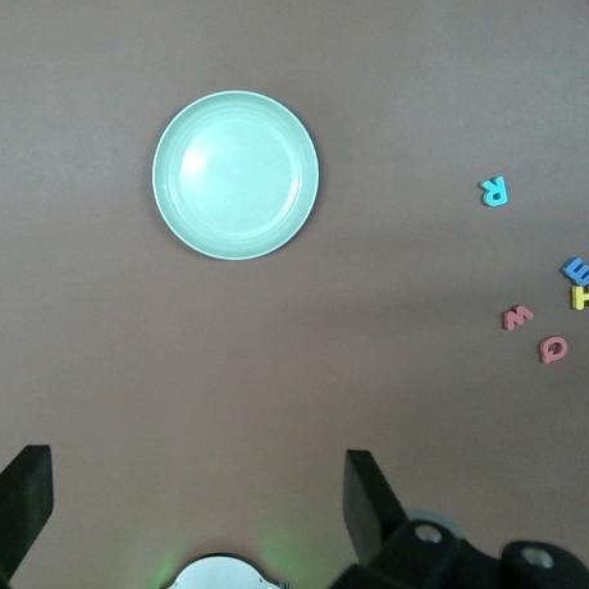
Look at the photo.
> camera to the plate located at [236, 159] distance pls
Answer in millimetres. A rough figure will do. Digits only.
611
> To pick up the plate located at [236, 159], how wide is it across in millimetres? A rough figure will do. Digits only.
199
